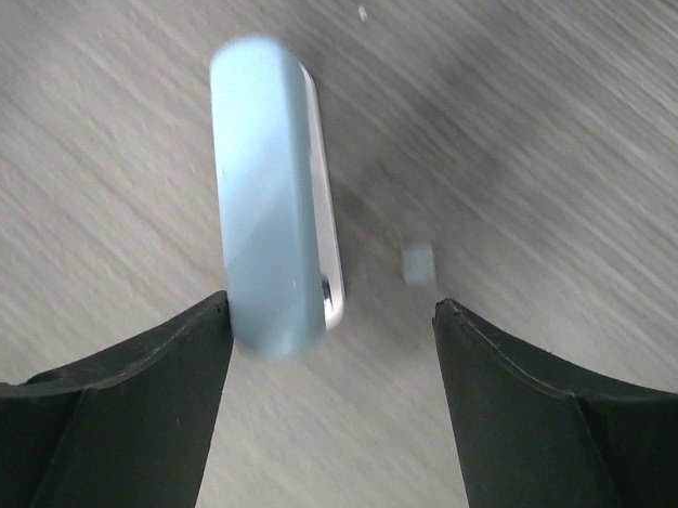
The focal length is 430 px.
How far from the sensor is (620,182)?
152mm

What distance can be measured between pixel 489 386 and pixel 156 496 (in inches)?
3.00

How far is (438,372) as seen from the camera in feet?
0.582

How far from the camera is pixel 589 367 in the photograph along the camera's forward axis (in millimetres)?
165

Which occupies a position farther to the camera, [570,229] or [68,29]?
[68,29]

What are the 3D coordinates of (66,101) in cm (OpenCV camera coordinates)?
(-12.1, -6.8, 18.8)

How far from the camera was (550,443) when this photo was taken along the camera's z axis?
69 millimetres

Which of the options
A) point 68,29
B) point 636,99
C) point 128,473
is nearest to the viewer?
point 128,473

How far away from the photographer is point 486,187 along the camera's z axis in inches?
6.35

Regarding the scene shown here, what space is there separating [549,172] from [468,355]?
8.5cm

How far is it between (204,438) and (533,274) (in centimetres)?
13.0

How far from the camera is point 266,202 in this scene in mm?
127

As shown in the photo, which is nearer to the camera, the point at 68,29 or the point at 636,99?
the point at 636,99

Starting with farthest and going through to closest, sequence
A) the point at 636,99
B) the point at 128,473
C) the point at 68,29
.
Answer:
the point at 68,29 → the point at 636,99 → the point at 128,473

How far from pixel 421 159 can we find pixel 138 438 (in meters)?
0.131

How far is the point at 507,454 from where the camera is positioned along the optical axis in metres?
0.086

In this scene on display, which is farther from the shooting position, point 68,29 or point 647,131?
point 68,29

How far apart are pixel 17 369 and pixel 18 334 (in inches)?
0.80

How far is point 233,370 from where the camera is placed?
19.6 cm

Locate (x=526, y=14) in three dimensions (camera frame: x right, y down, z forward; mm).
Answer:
(67, -85, 149)

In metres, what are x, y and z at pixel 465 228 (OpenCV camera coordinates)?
(0.049, -0.010, 0.165)

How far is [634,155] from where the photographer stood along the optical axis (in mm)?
150

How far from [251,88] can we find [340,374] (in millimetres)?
121
